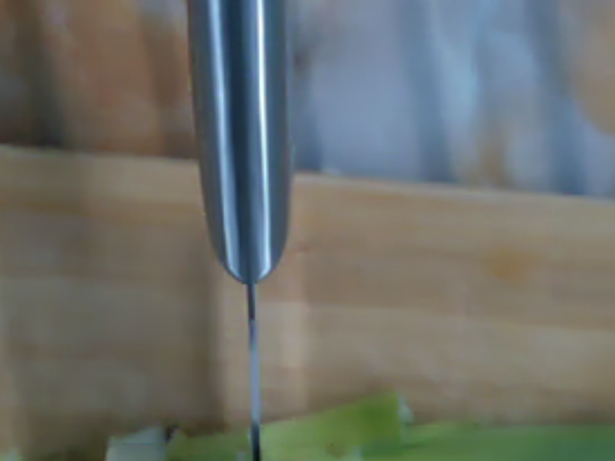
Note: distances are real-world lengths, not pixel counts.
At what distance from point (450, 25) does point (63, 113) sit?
0.411 feet

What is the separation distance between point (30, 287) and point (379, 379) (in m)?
0.11

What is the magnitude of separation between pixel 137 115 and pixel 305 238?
6.7 centimetres

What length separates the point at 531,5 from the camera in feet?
1.04

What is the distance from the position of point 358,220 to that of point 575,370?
0.08m

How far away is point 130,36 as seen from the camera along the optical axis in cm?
31.7

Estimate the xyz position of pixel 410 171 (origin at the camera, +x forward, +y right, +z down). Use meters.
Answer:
(0.321, 0.033, -0.019)

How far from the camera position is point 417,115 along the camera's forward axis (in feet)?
1.05

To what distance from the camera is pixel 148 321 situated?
1.008 feet

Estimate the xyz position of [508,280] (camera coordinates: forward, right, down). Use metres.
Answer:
(0.308, 0.061, 0.015)

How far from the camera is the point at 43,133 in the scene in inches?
12.56

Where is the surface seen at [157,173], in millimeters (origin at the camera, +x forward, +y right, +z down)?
(306, -46, -17)

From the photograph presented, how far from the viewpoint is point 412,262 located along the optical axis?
1.009ft

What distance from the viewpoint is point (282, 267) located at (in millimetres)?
307

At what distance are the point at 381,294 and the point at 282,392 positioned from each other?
0.04 metres

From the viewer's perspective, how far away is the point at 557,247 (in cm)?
30.8

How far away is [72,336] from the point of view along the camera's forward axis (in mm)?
307

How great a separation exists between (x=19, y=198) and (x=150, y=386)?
2.76 inches
